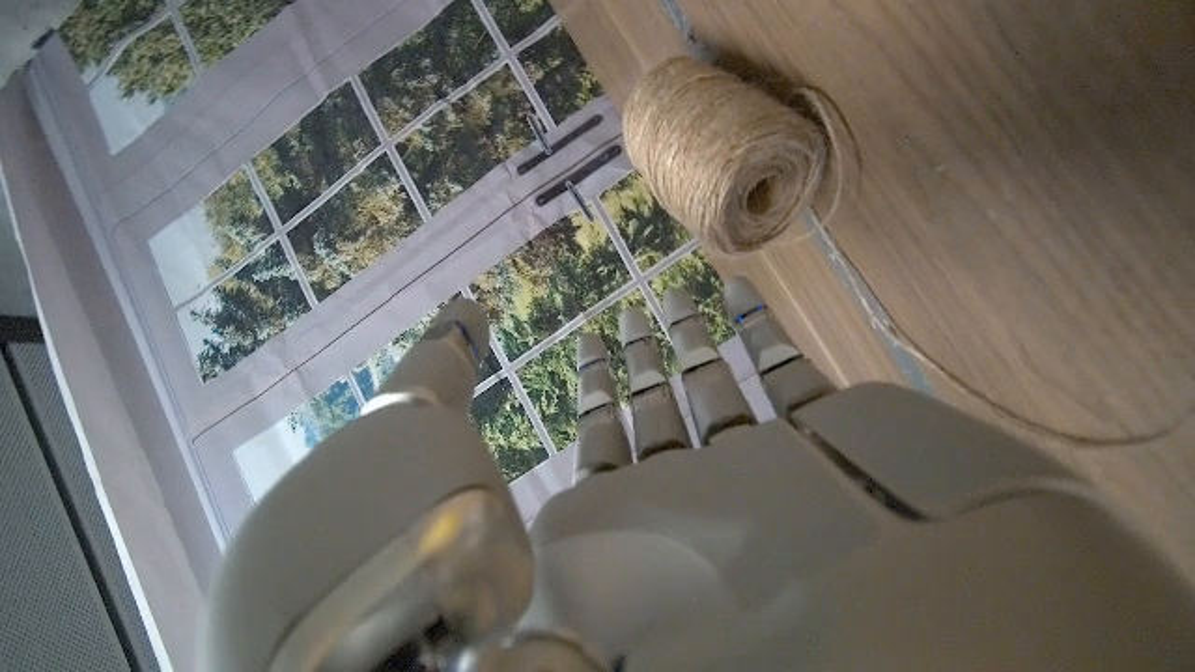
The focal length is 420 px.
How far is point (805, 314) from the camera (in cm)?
33.1
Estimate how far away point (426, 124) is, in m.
0.569
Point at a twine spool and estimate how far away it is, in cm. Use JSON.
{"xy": [723, 148], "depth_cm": 18.8}
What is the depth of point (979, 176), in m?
0.139
